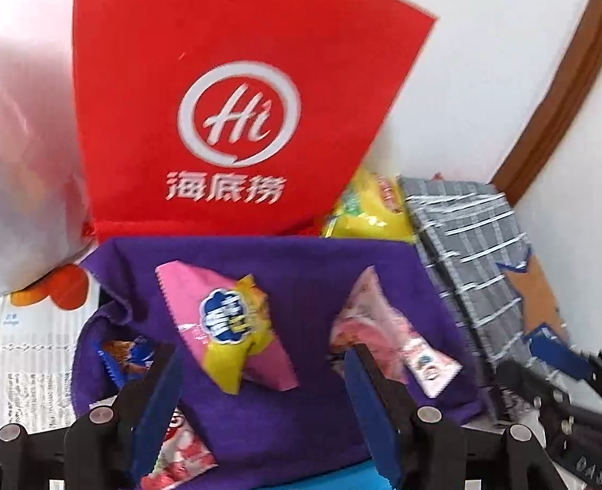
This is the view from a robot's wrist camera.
In this image, which is closer: the surface at (280, 236) or the surface at (109, 81)? Pretty sure it's the surface at (109, 81).
The surface at (394, 133) is less than 20 centimeters from camera, true? Reply YES or NO. NO
Taking depth into account, what's the distance between the surface at (120, 95) and the surface at (446, 173)? Straight line: 53.2 centimeters.
What's the depth to the surface at (527, 235)? I'd estimate 57.8 centimeters.
Need depth of the surface at (47, 396) from the camera. About 17.9 centimeters.
Please estimate how far the surface at (280, 236) lies from the surface at (109, 81). roughly 21.0 centimeters
